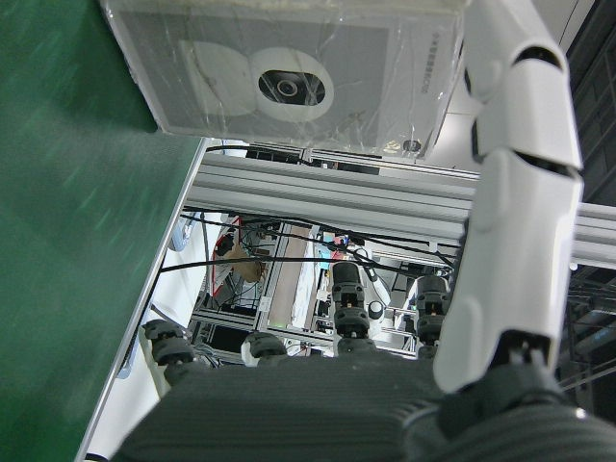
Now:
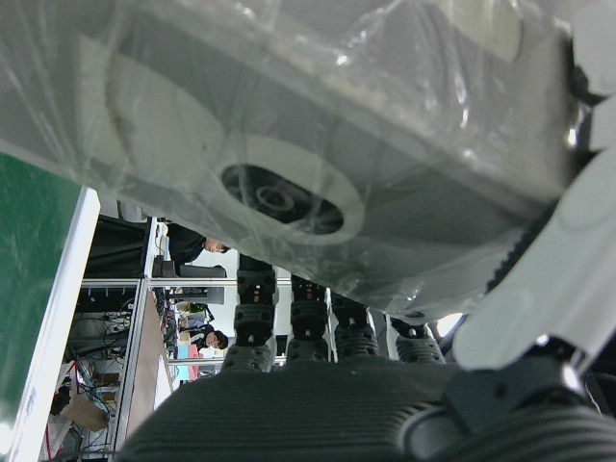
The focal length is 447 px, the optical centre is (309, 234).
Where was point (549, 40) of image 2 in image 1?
out of view
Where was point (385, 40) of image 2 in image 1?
out of view
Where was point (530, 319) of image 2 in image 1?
moved
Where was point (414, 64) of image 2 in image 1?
out of view
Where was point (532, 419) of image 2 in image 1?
on the gripper
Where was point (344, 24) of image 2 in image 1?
out of view
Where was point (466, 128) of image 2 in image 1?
out of view
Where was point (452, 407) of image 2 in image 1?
on the gripper
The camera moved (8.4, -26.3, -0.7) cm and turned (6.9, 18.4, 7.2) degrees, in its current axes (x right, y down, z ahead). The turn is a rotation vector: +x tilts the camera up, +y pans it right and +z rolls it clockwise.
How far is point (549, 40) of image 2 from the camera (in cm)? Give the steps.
Same point in image 1: out of view, so can't triangulate
Depth by eye: about 11.1 cm
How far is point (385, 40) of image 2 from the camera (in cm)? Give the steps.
Same point in image 1: out of view, so can't triangulate
Depth by eye: about 10.2 cm
